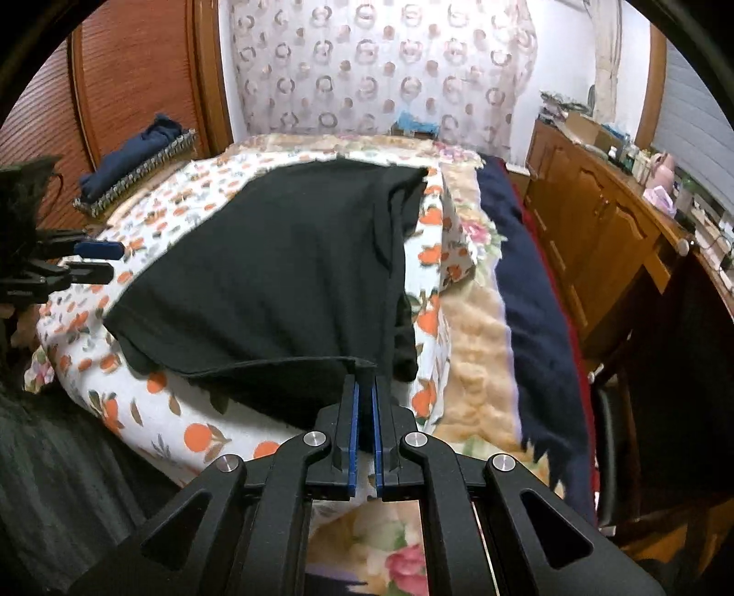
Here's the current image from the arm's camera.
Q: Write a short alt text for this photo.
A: A robot gripper holds the edge of a dark piece of fabric on a bed with a fruit-print cover.
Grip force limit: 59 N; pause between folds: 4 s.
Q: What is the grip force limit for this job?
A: The grip force limit is 59 N.
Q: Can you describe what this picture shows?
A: A gripper pinches the edge of a dark cloth spread on a bed with a white and orange fruit-patterned cover, with a second gripper at the left, a patterned curtain behind and wooden cabinets along the right.
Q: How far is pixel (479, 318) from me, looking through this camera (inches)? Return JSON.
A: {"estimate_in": 19.0}
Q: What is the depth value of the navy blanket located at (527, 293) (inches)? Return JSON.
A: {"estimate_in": 21.3}
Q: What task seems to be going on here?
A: Folding a dark cloth
